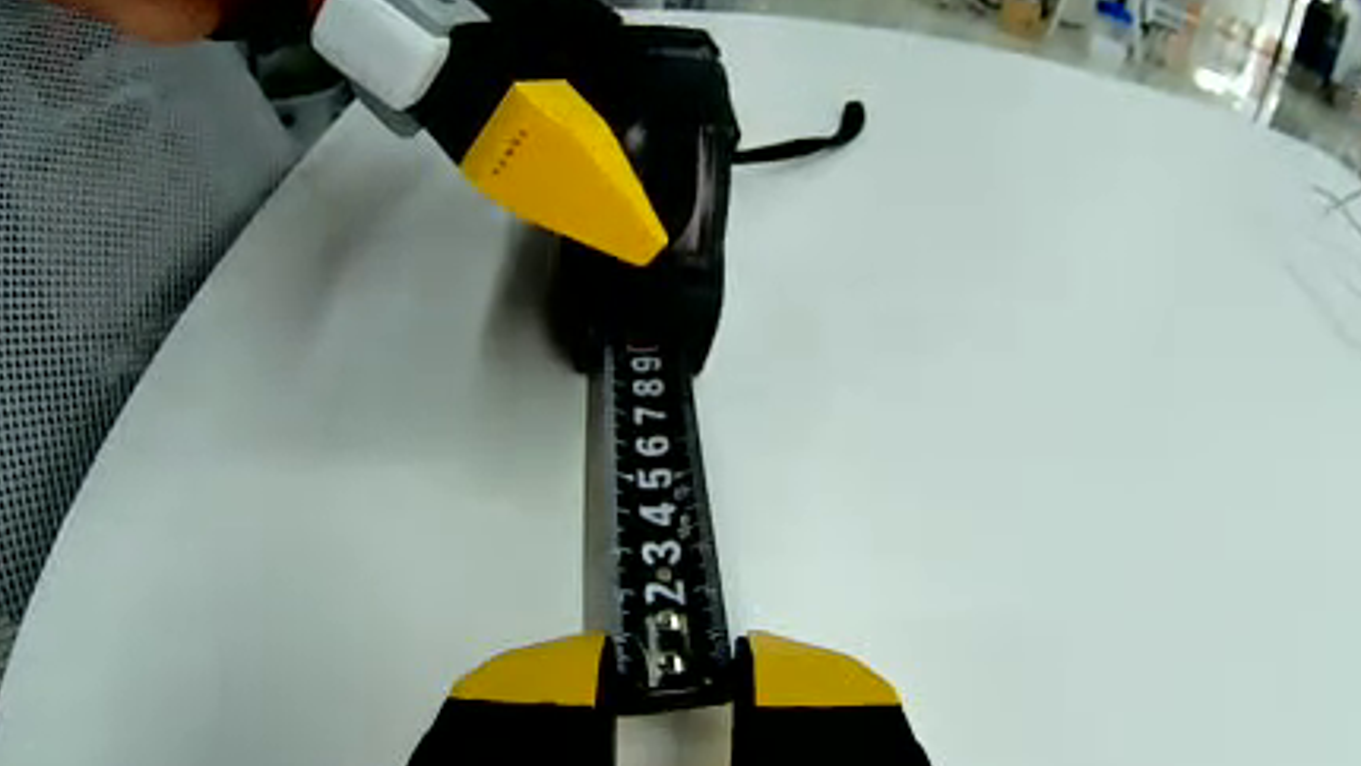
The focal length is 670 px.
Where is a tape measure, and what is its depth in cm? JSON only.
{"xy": [650, 495], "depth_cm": 14.2}
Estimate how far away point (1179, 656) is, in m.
0.121
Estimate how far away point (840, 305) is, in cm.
22.4
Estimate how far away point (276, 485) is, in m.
0.149
